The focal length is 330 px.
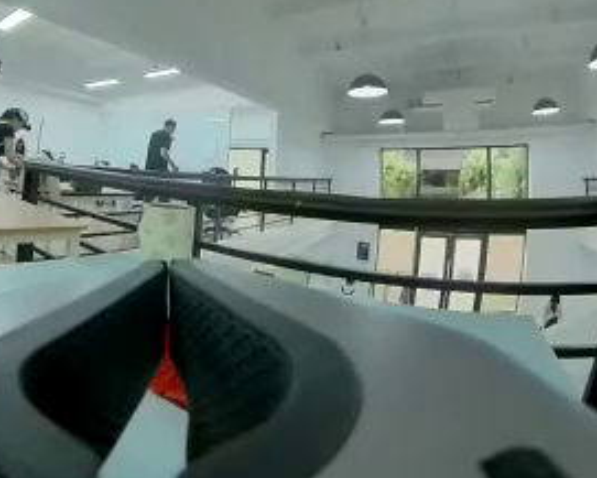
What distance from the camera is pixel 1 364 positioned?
4.9cm

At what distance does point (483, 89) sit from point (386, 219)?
5.975 m

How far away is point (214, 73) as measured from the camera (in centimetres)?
344.0

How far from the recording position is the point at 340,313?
88 millimetres

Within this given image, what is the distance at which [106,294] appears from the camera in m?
0.085

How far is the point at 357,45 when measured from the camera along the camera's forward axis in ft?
15.306

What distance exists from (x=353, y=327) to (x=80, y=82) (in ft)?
20.204

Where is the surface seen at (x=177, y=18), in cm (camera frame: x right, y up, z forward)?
(-111.2, 215.1, 263.6)

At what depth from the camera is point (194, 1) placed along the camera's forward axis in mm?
2789

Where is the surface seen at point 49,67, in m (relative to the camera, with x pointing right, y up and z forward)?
(-4.212, 2.715, 4.044)

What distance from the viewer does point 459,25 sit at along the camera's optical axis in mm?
4237

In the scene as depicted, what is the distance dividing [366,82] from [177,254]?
375.5 centimetres

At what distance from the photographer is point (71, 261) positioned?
0.865m

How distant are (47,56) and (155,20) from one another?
11.445ft

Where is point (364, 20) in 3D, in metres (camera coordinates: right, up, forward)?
(1.135, 2.900, 4.152)

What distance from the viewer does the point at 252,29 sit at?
12.767ft
